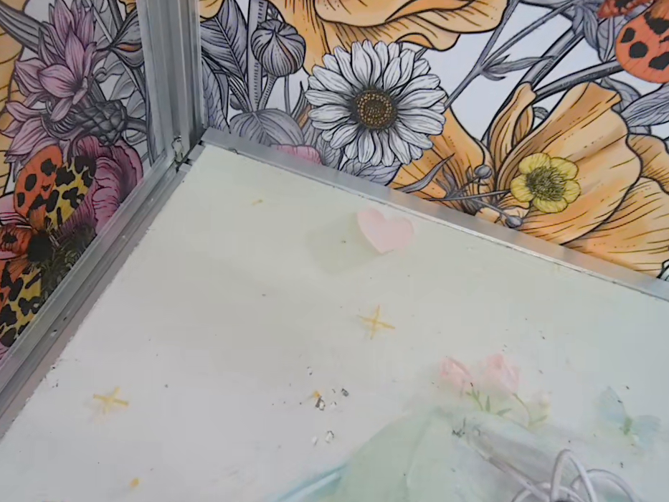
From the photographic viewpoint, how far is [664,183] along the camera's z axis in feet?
1.39

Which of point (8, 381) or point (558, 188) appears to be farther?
point (558, 188)

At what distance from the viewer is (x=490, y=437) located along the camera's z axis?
339mm

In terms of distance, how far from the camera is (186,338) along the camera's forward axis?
34.3 centimetres

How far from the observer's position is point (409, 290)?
40.5cm

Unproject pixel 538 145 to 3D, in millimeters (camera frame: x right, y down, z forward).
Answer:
(175, -85, 433)

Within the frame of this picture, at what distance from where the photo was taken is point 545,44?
377 millimetres

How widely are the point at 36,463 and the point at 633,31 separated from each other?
1.557 ft

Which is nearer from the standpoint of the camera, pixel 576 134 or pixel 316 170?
pixel 576 134

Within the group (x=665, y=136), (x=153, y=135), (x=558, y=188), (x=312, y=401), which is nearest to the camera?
(x=312, y=401)

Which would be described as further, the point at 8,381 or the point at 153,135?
the point at 153,135

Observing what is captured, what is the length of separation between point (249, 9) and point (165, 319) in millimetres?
259

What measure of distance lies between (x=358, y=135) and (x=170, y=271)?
219mm

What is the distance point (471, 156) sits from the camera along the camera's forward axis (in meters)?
0.46

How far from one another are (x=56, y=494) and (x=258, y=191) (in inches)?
10.60

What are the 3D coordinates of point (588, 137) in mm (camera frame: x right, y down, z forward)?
(208, -88, 415)

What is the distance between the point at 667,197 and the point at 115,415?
46.6cm

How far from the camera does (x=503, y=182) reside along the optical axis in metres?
0.47

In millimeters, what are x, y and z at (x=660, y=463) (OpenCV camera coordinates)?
(227, 139, 350)

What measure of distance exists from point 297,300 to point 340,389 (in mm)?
74

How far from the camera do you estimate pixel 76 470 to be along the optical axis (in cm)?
27.9

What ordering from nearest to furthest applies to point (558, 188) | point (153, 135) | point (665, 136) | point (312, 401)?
point (312, 401) → point (665, 136) → point (558, 188) → point (153, 135)

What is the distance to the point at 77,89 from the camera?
35.1 cm
